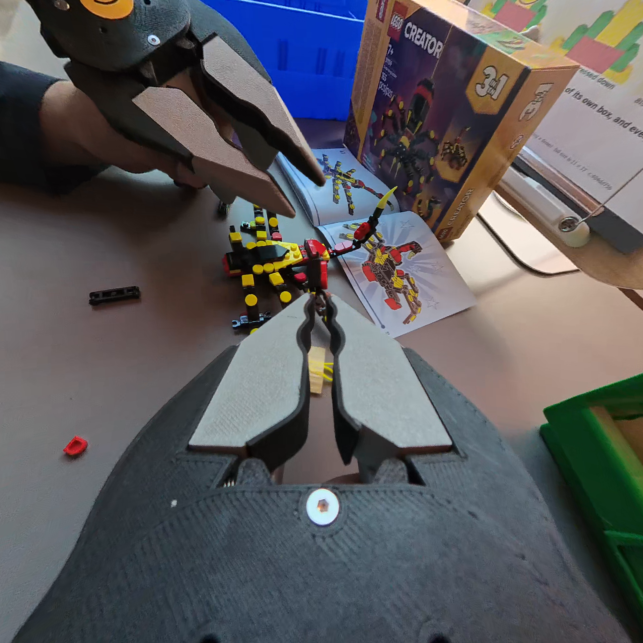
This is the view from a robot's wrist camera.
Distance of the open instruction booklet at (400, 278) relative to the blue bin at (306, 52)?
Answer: 29.7 cm
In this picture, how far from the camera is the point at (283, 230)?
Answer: 25.5 cm
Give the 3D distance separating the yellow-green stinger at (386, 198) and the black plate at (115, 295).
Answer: 20.5 cm
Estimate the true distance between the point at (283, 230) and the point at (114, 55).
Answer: 14.5 cm
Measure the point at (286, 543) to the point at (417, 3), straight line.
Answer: 33.6 cm
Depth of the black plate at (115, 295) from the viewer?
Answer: 18.7 cm
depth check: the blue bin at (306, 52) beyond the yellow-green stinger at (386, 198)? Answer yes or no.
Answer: Yes
